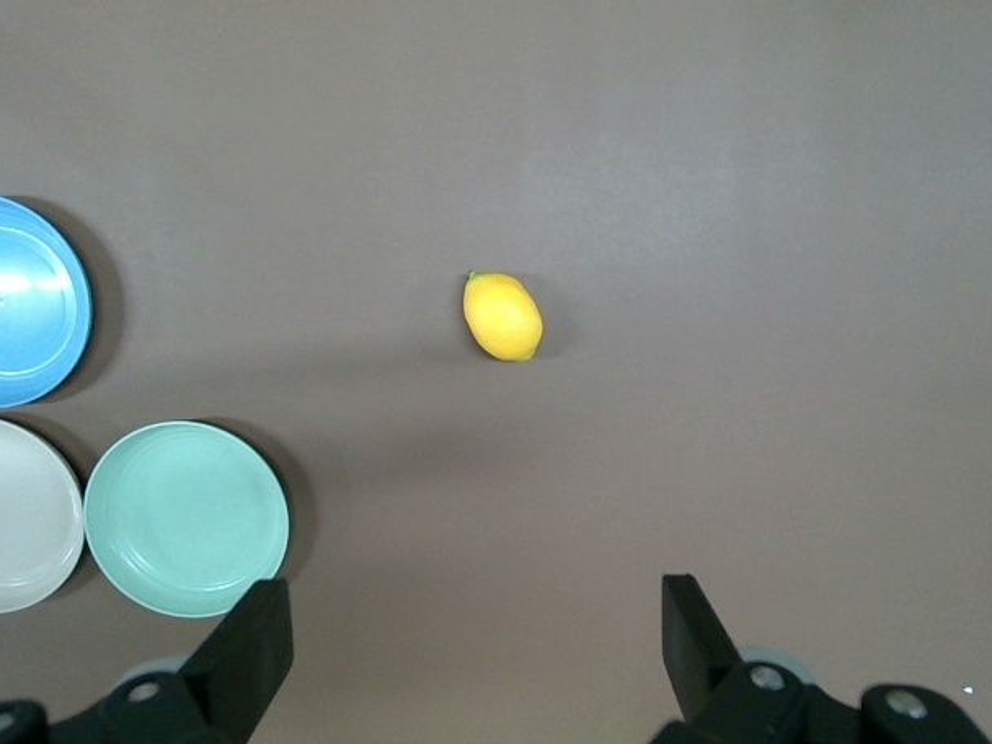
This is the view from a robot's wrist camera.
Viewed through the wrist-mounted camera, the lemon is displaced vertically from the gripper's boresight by 4.9 centimeters up.
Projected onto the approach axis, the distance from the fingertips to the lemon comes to 38.8 centimeters.
